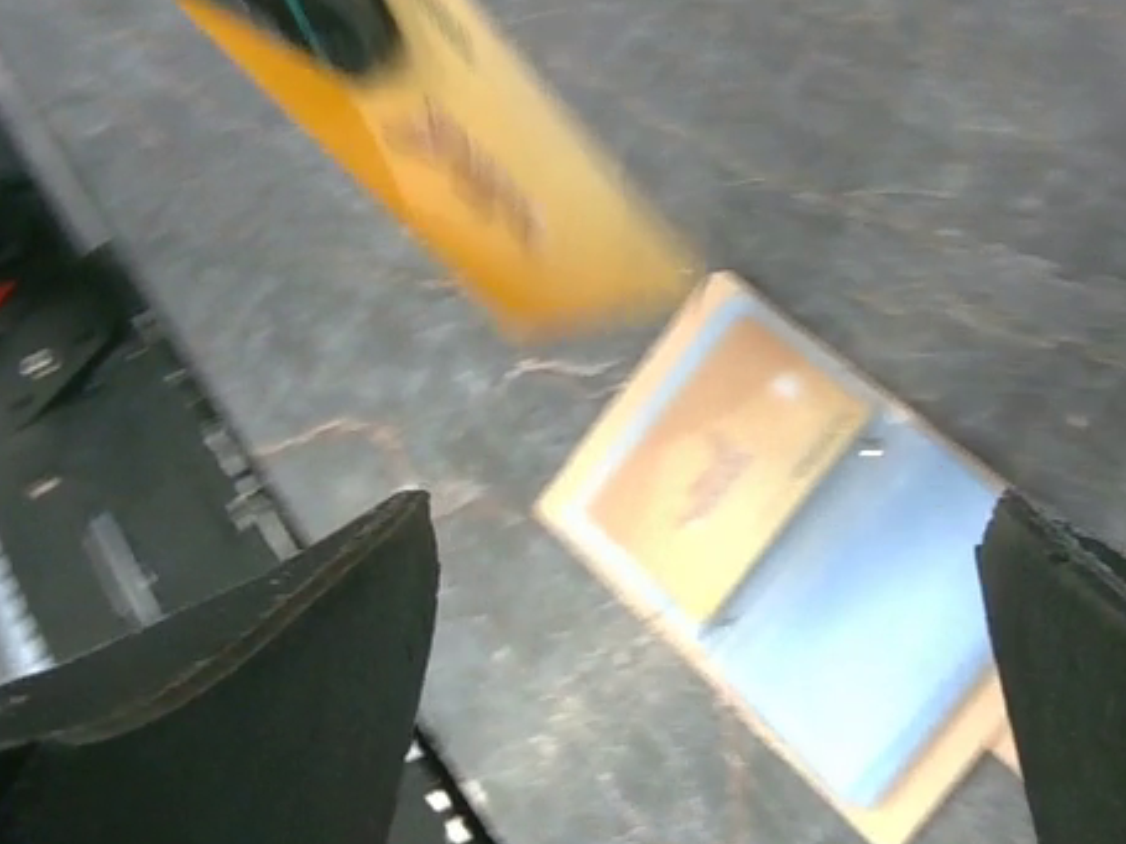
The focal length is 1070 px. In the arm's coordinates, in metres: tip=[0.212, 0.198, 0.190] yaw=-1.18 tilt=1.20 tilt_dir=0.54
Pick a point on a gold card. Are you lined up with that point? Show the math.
Gold card: pixel (743, 441)
Where the gripper would land, going straight down: (928, 609)
Gap right in the image: about -0.056 m
Gap up in the image: about 0.053 m
Image right, in the arm's axes = (cos(yaw), sin(yaw)) = (cos(-1.18), sin(-1.18)) = (0.381, -0.925)
Image up, in the arm's axes = (-sin(yaw), cos(yaw)) = (0.925, 0.381)
Move = gap right * image right + gap up * image up = -0.056 * (0.381, -0.925) + 0.053 * (0.925, 0.381) = (0.028, 0.072) m
Target = tip + move = (0.212, 0.198) + (0.028, 0.072) = (0.240, 0.270) m
Length of the move = sqrt(0.028^2 + 0.072^2) = 0.077 m
Lined up (within 0.02 m)? 0.077 >= 0.02, so no
